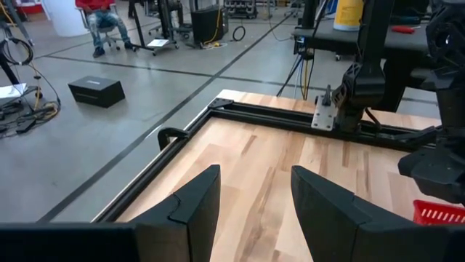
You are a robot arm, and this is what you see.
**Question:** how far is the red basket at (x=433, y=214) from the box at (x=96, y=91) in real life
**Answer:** 2.83 m

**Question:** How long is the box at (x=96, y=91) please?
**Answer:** 0.63 m

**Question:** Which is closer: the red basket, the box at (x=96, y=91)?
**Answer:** the red basket

